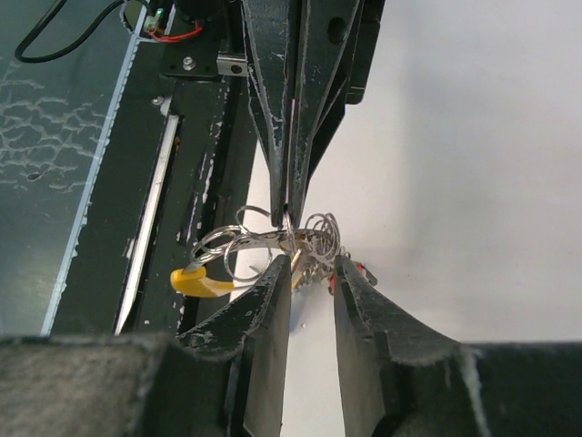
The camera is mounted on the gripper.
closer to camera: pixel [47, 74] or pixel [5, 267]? Should be pixel [5, 267].
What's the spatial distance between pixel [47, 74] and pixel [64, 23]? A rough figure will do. 3 inches
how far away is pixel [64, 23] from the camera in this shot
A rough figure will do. About 19 inches.
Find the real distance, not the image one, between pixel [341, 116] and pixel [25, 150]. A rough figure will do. It's about 15 inches.
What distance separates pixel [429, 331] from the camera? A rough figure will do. About 3 inches.
